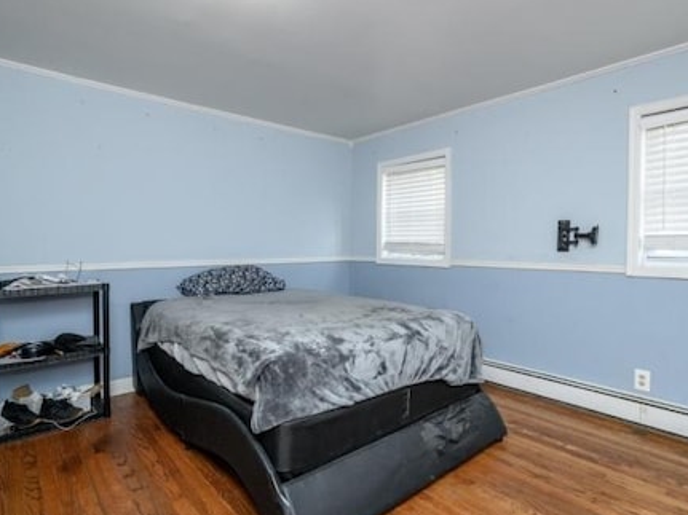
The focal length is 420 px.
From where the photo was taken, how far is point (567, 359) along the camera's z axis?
296cm

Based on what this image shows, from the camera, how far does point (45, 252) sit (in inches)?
120

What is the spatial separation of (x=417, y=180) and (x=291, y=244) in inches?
55.8

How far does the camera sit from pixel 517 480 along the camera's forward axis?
204cm

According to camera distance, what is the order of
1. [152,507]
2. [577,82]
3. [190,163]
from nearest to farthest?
[152,507] < [577,82] < [190,163]

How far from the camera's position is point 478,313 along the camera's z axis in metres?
3.54

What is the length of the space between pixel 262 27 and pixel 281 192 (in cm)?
202

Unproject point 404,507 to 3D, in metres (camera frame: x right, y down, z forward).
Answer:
(0.27, 1.10, 1.86)

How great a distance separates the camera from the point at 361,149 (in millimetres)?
4691

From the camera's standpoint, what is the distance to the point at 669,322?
8.10 ft

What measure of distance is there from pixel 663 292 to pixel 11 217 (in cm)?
419

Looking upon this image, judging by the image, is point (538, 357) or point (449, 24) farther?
point (538, 357)

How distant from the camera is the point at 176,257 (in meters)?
3.61

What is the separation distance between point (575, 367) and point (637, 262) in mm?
845

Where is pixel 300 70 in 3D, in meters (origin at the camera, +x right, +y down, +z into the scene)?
(-0.28, -1.27, 2.89)

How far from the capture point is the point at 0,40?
260 cm

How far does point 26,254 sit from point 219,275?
50.8 inches

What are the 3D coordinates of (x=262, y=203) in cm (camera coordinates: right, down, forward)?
(-76, -52, 412)

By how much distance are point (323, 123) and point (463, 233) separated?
1.74m

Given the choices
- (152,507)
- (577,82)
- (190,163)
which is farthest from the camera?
(190,163)

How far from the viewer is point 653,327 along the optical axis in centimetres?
253

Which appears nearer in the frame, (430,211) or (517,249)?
(517,249)

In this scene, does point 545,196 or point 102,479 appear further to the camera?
point 545,196
